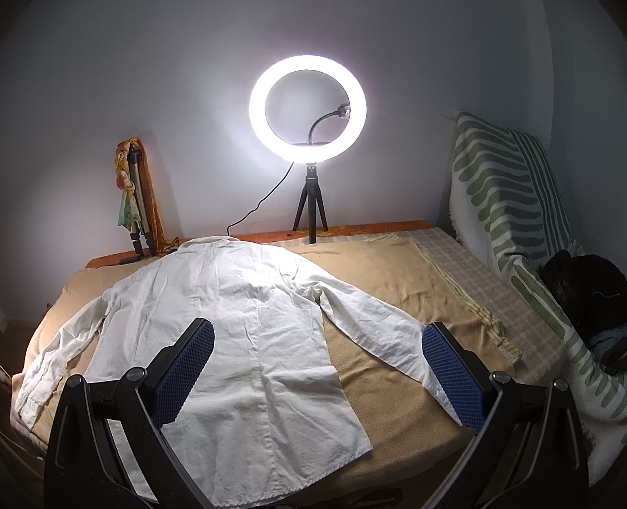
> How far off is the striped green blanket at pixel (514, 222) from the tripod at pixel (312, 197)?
579 millimetres
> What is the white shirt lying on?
The white shirt is lying on a tan cloth.
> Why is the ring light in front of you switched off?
The ring light is actually switched on and glowing brightly.
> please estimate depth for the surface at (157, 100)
456 millimetres
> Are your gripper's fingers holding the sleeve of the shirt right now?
No, they are open.
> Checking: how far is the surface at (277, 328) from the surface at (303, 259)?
208 millimetres
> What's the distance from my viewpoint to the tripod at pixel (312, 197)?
614 millimetres
